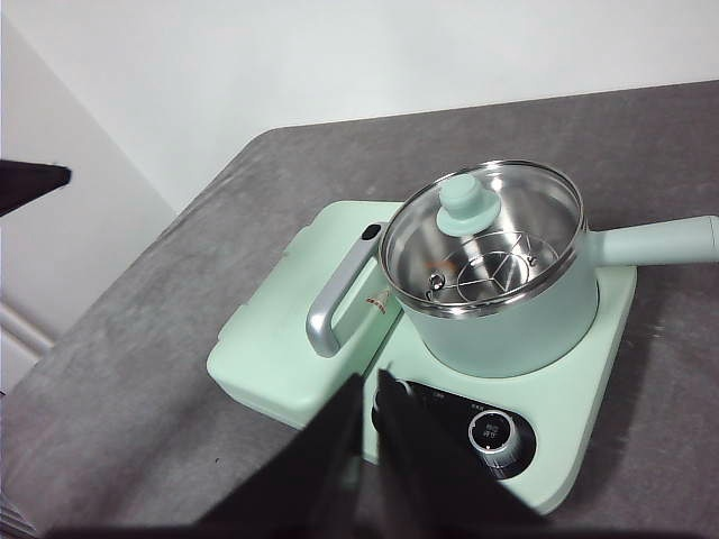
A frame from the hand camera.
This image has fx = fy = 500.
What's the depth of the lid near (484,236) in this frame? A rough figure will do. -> I'd estimate 37 cm.
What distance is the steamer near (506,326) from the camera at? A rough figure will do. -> About 35 cm.
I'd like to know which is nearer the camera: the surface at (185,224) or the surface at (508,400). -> The surface at (508,400) is the nearer one.
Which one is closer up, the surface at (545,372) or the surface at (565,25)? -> Pretty sure it's the surface at (545,372).
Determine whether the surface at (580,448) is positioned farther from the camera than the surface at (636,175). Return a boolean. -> False
